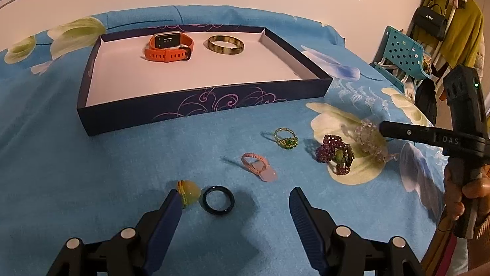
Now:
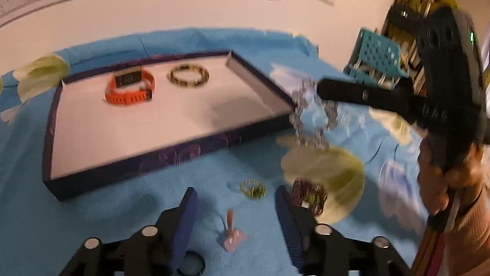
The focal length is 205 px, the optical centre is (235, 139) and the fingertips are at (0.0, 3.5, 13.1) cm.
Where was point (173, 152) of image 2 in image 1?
[213, 96]
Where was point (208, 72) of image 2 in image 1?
[243, 43]
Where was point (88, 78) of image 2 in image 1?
[125, 38]
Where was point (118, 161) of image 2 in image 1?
[159, 95]
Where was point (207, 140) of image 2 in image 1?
[245, 92]
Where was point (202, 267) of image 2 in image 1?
[231, 205]
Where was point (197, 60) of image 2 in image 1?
[233, 33]
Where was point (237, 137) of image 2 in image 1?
[272, 95]
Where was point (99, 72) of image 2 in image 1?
[137, 35]
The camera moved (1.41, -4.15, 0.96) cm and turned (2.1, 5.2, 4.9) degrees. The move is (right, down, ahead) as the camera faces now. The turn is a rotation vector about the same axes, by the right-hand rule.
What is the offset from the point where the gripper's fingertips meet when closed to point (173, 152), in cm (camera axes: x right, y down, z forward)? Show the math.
In image 1: (213, 96)
Lens distortion: small
With the camera's turn undone = (213, 96) rotated by (-2.1, -5.2, -4.9) degrees = (191, 106)
Shift in y = 106 - 152 = -46 px
Pixels from centre = 106 - 139 = -33 px
Depth = (focal length × move down - pixels from centre × move ahead) / shift = (205 × (-4.15) - (-33) × 0.96) / (-46) = (-850.75 - (-31.68)) / (-46) = -819.07 / (-46) = 17.8 cm
Right of the camera ≈ -5.6 cm
Down from the camera ≈ 1.2 cm
From the fingertips = (right, down, depth) - fingertips = (-5.6, 1.2, 17.8) - (0.0, 3.5, 13.1) = (-5.6, -2.3, 4.7) cm
Between the fingers? no
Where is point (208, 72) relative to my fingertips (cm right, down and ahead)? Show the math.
In image 1: (243, 43)
Lens distortion: too large to triangulate
Depth by eye ≈ 31.4 cm
Right of the camera ≈ -4.4 cm
Down from the camera ≈ -10.7 cm
From the fingertips = (right, down, depth) - fingertips = (-4.4, -10.7, 31.4) - (0.0, 3.5, 13.1) = (-4.4, -14.2, 18.3) cm
Between the fingers? no
